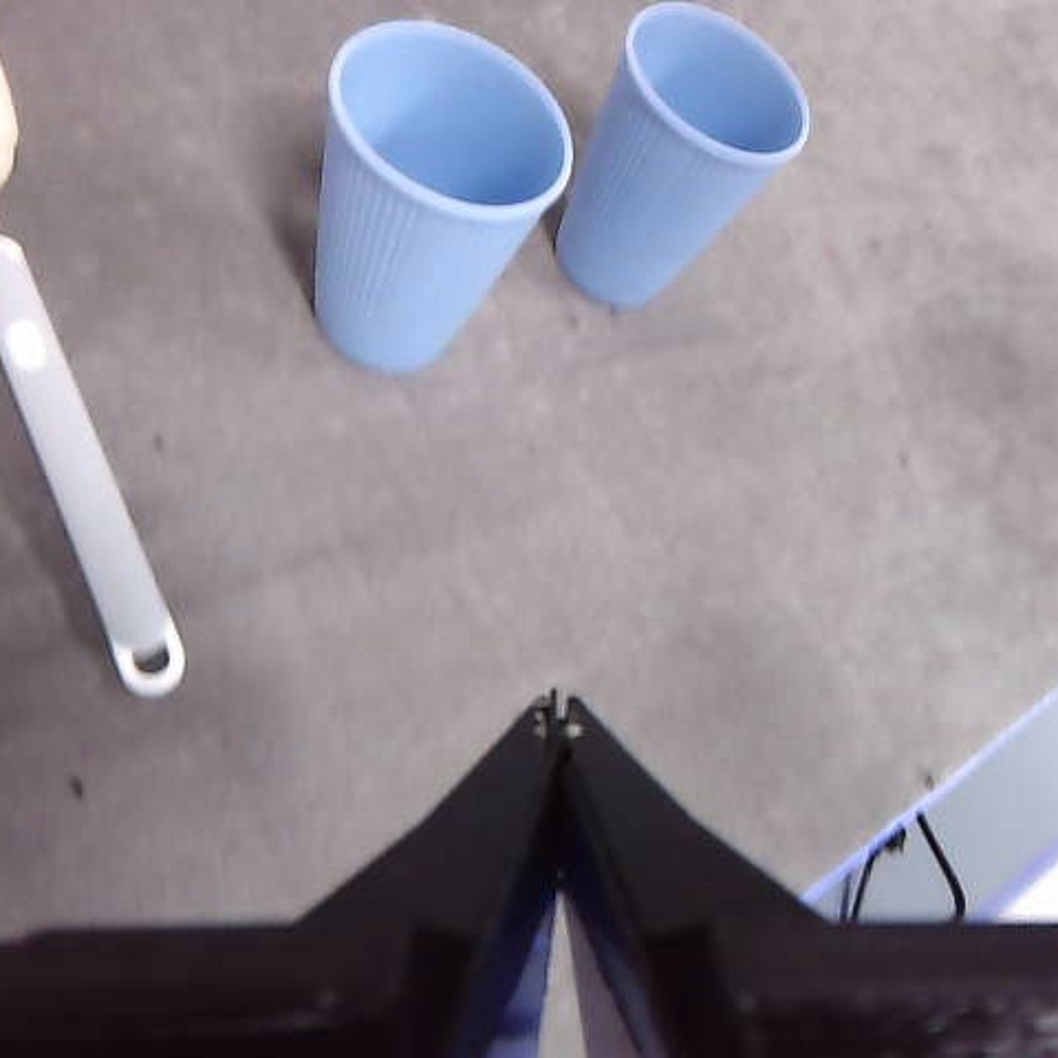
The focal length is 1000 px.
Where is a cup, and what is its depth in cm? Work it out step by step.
Location: (688, 93)
Edges: (593, 133), (755, 191)
Span in pixels = √((755 − 593)² + (191 − 133)²) = 172 px
True span ≈ 7.2 cm
Distance = focal length × true span ÷ span in pixels = 1000 × 7.2 ÷ 172 = 41.9 cm
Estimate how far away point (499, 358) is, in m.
0.440
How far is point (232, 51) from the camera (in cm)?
46.7
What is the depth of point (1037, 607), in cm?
49.5
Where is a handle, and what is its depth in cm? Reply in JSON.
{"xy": [139, 629], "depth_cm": 32.2}
